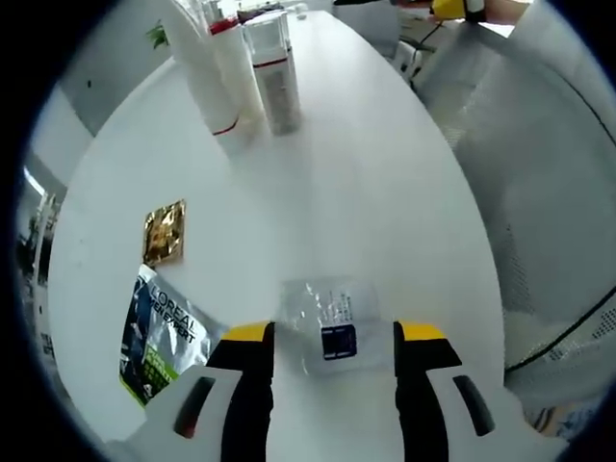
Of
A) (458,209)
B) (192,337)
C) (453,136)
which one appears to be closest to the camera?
(192,337)

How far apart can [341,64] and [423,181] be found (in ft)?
0.901

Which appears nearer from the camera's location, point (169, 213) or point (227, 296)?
point (227, 296)

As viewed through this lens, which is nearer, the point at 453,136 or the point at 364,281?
the point at 364,281

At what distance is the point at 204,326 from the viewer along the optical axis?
12.1 centimetres

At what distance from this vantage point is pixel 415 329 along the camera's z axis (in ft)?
0.291

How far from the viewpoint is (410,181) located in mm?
163

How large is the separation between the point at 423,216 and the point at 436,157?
7.5cm

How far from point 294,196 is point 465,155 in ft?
0.658

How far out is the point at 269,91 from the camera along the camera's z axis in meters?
0.130

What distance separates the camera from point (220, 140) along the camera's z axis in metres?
0.154

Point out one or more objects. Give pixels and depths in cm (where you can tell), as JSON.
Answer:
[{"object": "gold sachet", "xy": [165, 234], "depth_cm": 14.6}, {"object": "small red-banded bottle", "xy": [272, 82], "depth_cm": 12.2}, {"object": "white tube", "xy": [200, 67]}, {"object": "white table", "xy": [385, 192], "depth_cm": 15.8}, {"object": "dark label", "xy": [339, 343], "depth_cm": 11.9}]

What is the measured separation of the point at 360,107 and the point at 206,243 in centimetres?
21.6

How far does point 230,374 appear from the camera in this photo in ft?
0.197

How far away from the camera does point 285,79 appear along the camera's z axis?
12.4 centimetres

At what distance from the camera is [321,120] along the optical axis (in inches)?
7.56

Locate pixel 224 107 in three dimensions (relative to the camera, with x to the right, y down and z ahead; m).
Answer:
(-0.085, -0.107, 0.127)

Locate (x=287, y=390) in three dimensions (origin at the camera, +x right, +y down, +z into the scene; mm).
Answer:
(-27, 104, 107)
